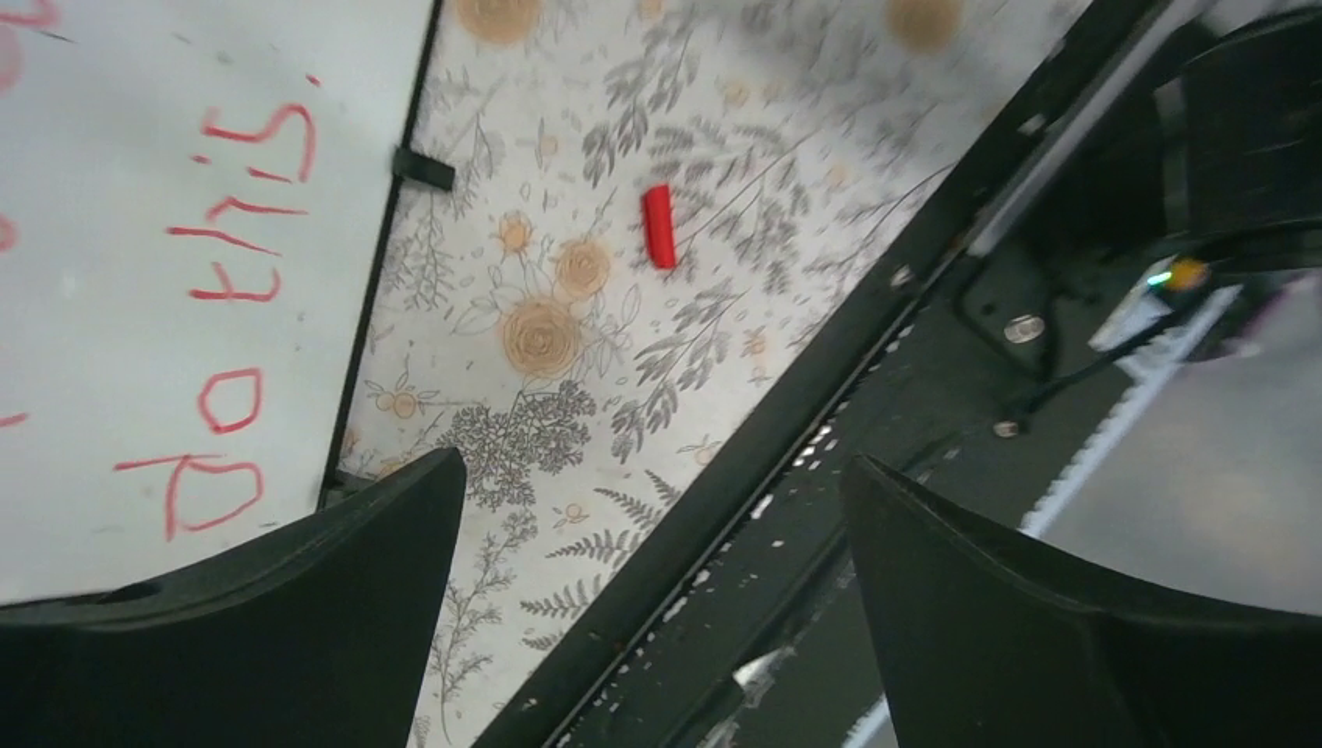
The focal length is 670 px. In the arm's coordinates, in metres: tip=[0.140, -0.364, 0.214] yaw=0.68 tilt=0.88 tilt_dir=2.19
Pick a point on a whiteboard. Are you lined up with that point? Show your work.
Whiteboard: at (205, 116)
Spot straight below the gripper: (629, 418)
Gap right in the picture ≈ -0.156 m
Gap up in the picture ≈ 0.114 m
Picture right, in the arm's axes = (cos(yaw), sin(yaw)) = (cos(0.68), sin(0.68)) = (0.778, 0.629)
Picture up, in the arm's axes = (-sin(yaw), cos(yaw)) = (-0.629, 0.778)
Move = gap right × picture right + gap up × picture up = -0.156 × (0.778, 0.629) + 0.114 × (-0.629, 0.778) = (-0.193, -0.009) m
Goal = tip + move = (0.140, -0.364) + (-0.193, -0.009) = (-0.053, -0.373) m
Distance to move = √((-0.193)² + (-0.009)²) = 0.193 m
Lined up (within 0.02 m)? 0.193 ≥ 0.02, so no
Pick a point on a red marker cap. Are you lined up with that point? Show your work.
Red marker cap: at (658, 226)
Spot straight below the gripper: (629, 418)
Gap right in the picture ≈ 0.013 m
Gap up in the picture ≈ 0.096 m
Picture right, in the arm's axes = (cos(yaw), sin(yaw)) = (cos(0.68), sin(0.68)) = (0.778, 0.629)
Picture up, in the arm's axes = (-sin(yaw), cos(yaw)) = (-0.629, 0.778)
Move = gap right × picture right + gap up × picture up = 0.013 × (0.778, 0.629) + 0.096 × (-0.629, 0.778) = (-0.050, 0.083) m
Goal = tip + move = (0.140, -0.364) + (-0.050, 0.083) = (0.090, -0.281) m
Distance to move = √((-0.050)² + 0.083²) = 0.097 m
Lined up (within 0.02 m)? 0.097 ≥ 0.02, so no
